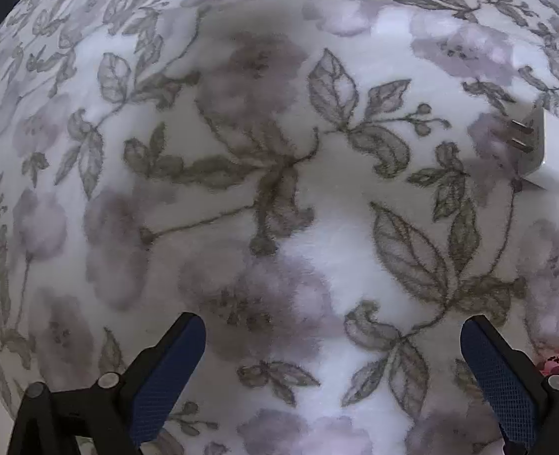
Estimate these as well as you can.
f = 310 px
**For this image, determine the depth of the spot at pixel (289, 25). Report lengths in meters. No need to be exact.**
0.16 meters

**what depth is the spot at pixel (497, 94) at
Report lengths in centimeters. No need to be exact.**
14 centimeters

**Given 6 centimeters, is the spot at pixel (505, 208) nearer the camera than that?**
No

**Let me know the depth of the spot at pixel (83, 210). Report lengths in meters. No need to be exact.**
0.15 meters

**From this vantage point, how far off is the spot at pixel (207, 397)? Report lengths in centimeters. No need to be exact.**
13 centimeters

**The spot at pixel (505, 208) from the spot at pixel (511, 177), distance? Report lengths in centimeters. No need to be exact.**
2 centimeters

